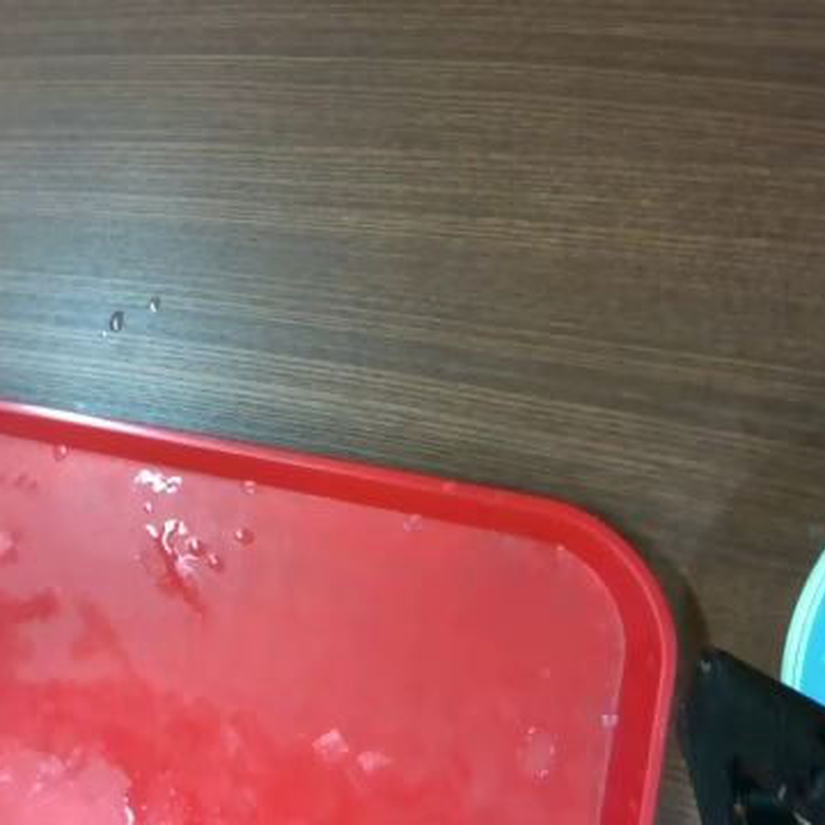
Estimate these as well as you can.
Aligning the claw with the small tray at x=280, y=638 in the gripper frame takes 1.7cm to the left and 12.8cm down.
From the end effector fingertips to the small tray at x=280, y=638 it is 20.0cm.
